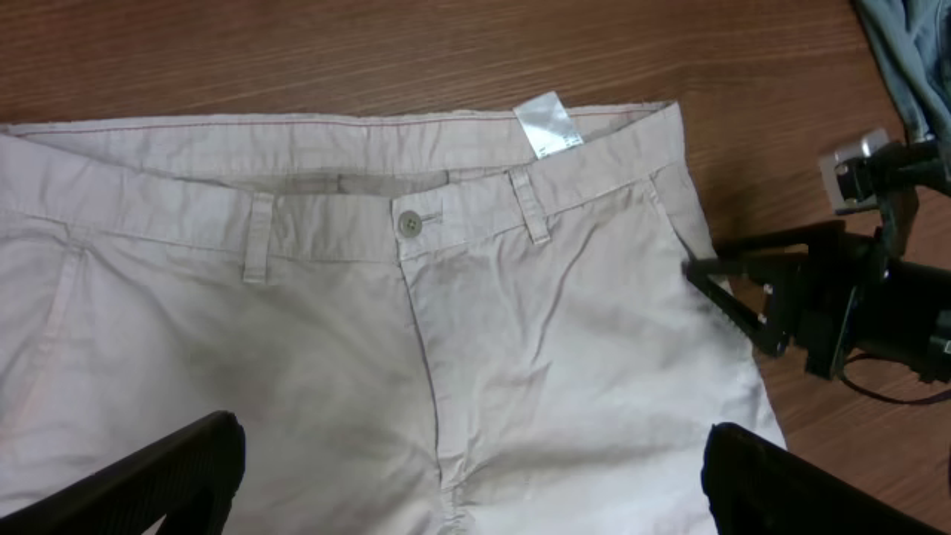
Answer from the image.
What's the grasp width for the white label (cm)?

~3.4 cm

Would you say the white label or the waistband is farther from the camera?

the white label

